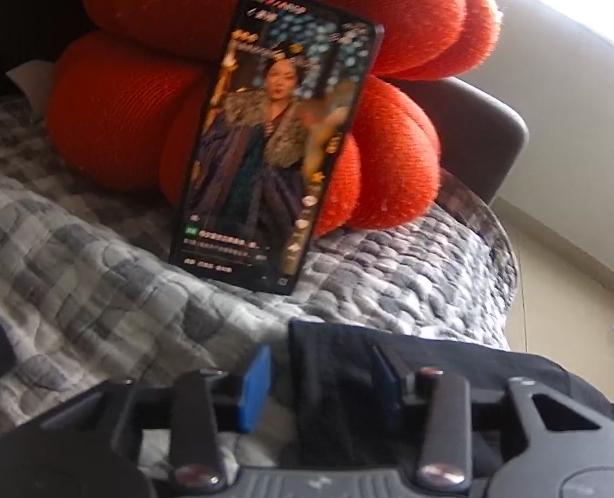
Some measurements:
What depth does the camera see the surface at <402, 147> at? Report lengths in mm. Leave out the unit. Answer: 299
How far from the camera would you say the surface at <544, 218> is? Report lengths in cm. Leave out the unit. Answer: 182.9
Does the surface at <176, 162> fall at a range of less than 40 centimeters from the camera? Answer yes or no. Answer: Yes
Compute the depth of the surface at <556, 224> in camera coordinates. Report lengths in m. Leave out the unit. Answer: 1.810
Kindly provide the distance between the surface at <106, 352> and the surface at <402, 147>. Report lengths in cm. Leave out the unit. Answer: 24.1
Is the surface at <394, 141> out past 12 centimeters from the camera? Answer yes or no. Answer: Yes
